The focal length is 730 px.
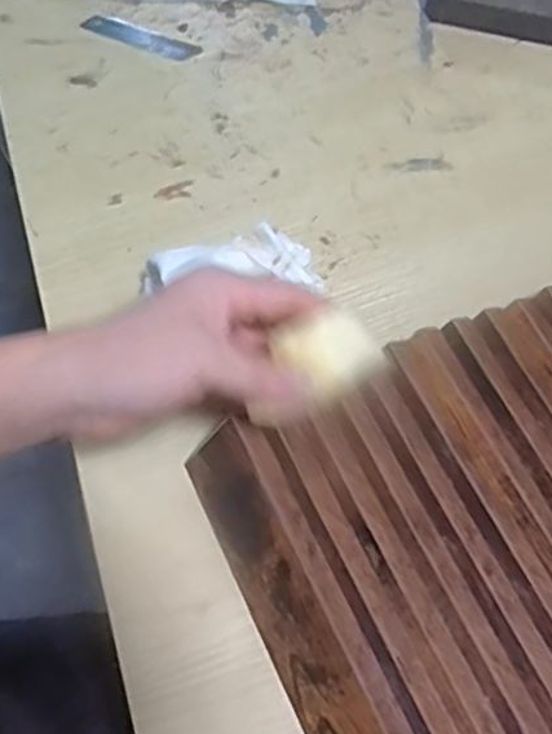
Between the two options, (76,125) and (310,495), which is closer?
(310,495)

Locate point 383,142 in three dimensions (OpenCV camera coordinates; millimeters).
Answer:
(77, -161, 522)

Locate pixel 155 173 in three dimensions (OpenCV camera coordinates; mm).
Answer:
(-87, -140, 532)

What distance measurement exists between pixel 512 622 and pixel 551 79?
388 mm

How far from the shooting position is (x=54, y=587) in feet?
4.378

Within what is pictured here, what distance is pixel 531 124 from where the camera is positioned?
51.9 centimetres

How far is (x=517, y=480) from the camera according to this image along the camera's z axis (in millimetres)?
383

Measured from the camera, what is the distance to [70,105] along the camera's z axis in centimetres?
55.8

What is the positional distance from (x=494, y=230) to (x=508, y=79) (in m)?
0.127

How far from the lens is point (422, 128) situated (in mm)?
523

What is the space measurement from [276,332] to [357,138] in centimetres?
23.6

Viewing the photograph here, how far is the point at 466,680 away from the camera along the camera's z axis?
0.353 meters

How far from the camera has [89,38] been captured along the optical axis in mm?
580

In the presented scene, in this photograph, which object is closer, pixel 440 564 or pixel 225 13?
pixel 440 564

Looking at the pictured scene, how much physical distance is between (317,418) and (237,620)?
0.128 metres

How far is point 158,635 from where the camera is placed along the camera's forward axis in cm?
42.1

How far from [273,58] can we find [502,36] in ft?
0.574

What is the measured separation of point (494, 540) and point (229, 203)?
0.291 metres

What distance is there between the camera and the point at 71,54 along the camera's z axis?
1.886 ft

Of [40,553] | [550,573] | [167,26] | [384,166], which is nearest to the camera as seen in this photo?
[550,573]

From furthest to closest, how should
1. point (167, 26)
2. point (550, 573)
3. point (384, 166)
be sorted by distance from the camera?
point (167, 26) > point (384, 166) > point (550, 573)

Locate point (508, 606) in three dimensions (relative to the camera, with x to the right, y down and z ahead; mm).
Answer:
(116, 119, 363)

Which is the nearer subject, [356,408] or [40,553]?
[356,408]
